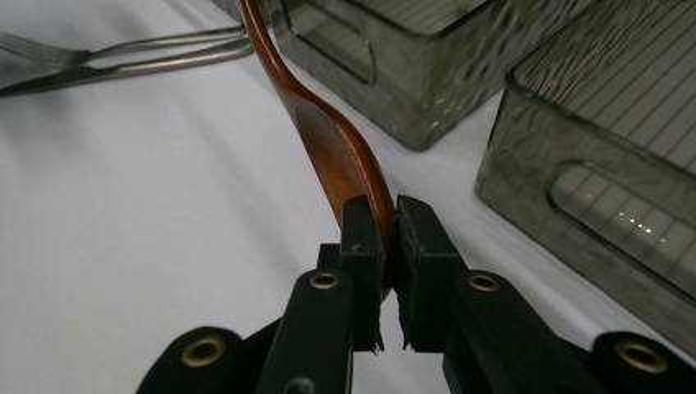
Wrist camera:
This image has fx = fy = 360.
Can you tell me which is farther away, the point at 255,150 or the point at 596,279?
A) the point at 596,279
B) the point at 255,150
Answer: B
quick check: the point at 493,283 or the point at 109,54 closer to cam?
A) the point at 493,283
B) the point at 109,54
Answer: A
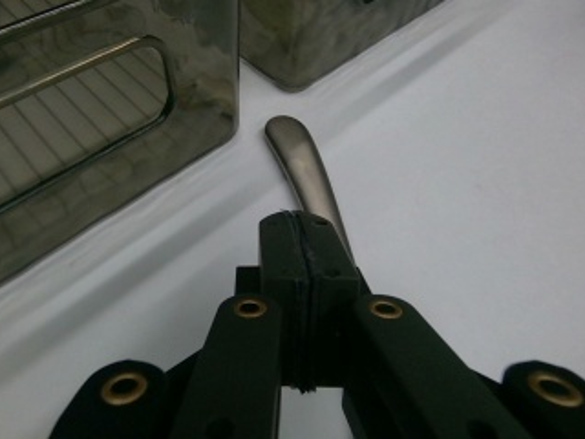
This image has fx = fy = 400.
Can you tell me which is farther away, the point at 180,110 or the point at 48,130?
A) the point at 180,110
B) the point at 48,130
Answer: A
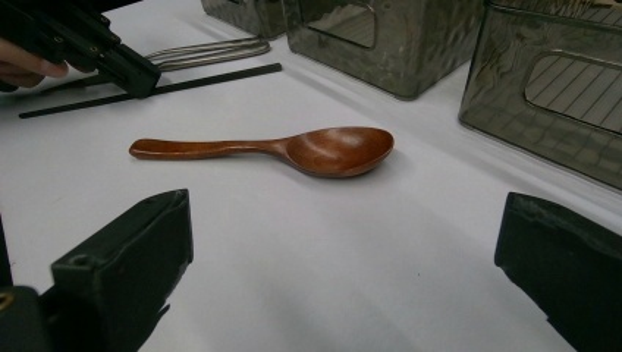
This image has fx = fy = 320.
Can you tell me which is farther away, the point at 539,235 or the point at 24,134?
A) the point at 539,235
B) the point at 24,134
Answer: B
